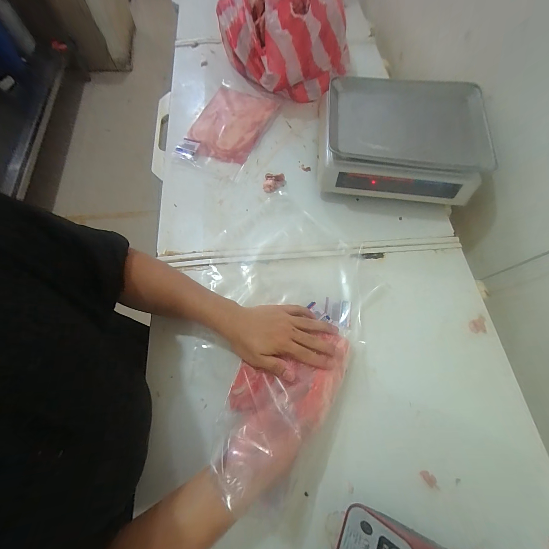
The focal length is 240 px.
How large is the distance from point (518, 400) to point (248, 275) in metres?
0.527

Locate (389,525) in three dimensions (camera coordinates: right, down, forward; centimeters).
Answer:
(14.5, 31.6, 30.7)

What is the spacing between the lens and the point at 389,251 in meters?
0.517

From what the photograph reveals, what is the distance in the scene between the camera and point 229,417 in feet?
1.151

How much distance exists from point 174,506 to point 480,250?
0.730m

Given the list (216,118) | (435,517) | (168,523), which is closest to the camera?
(168,523)

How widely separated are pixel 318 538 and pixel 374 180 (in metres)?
0.614

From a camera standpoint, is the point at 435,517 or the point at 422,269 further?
the point at 422,269

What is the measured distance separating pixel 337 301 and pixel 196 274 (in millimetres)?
281

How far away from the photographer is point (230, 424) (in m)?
0.345

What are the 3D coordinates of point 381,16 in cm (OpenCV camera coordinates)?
(38.7, -93.1, 88.1)

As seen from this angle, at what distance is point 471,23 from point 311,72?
1.227 ft

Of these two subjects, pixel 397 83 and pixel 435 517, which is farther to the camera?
pixel 397 83

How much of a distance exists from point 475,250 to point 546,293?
0.149 meters

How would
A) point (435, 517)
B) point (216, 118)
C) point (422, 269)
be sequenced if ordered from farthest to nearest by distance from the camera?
1. point (216, 118)
2. point (422, 269)
3. point (435, 517)

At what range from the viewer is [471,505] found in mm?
366

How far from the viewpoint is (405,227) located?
542 millimetres

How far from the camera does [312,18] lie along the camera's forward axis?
51.6 centimetres

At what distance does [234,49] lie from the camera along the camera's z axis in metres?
0.633

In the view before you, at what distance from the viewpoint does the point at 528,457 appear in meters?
0.391

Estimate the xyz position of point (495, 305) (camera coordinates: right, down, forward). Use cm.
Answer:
(48.0, 6.8, 53.0)

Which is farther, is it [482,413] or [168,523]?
[482,413]

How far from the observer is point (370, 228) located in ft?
1.752
